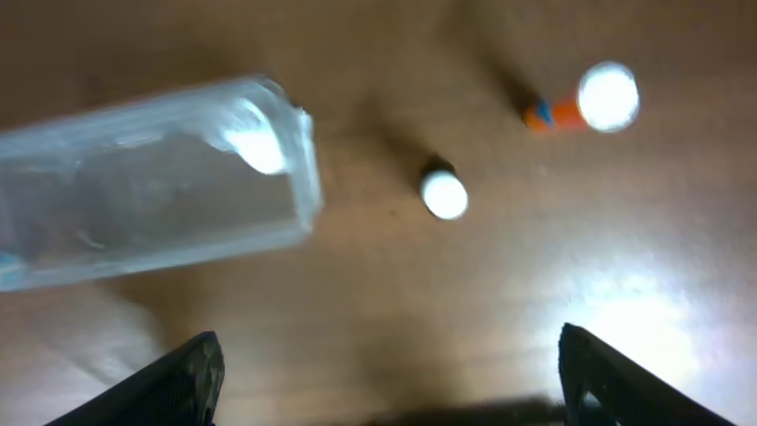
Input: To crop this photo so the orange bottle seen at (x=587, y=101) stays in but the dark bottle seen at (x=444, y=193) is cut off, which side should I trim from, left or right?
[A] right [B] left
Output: B
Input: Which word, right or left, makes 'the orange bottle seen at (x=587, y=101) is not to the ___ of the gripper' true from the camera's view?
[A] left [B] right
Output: A
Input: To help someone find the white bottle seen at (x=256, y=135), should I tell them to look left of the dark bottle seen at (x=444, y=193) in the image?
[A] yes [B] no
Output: A
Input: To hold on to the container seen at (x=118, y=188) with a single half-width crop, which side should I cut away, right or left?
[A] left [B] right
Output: B
